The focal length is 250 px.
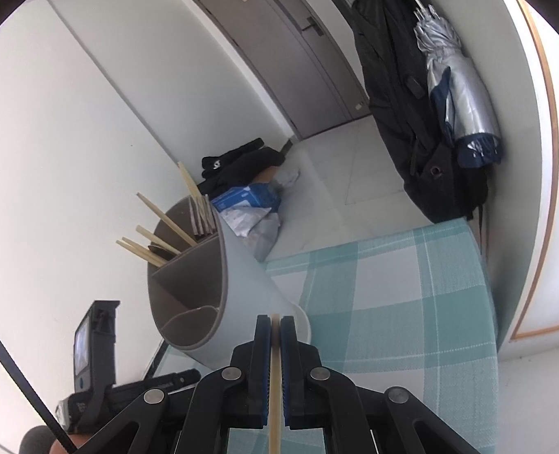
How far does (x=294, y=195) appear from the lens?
1.57m

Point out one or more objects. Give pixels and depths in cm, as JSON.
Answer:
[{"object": "folded silver-and-navy umbrella", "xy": [457, 97], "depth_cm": 21.4}, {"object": "grey door", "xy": [281, 56], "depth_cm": 195.1}, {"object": "teal-and-white checked tablecloth", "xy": [391, 293], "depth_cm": 23.0}]

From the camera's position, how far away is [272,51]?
1936 millimetres

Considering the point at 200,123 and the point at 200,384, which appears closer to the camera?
the point at 200,384

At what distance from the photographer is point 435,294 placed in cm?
19.7

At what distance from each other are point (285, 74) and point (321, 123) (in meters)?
0.59

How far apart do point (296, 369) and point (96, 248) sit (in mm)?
1116

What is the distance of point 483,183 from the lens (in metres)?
0.30

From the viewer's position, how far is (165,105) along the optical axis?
1330 mm

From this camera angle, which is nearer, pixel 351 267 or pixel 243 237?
pixel 351 267

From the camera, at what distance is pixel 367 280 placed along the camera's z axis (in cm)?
26.2

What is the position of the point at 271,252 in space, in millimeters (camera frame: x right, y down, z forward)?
(-37, 123, 1204)

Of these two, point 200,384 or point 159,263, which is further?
point 159,263

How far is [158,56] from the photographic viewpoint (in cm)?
132.9

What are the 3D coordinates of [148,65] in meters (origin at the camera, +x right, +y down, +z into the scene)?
(-0.846, -1.106, 1.254)

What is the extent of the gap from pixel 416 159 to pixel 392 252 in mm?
169

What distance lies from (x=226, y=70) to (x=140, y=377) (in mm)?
2344

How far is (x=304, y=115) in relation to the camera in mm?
2322
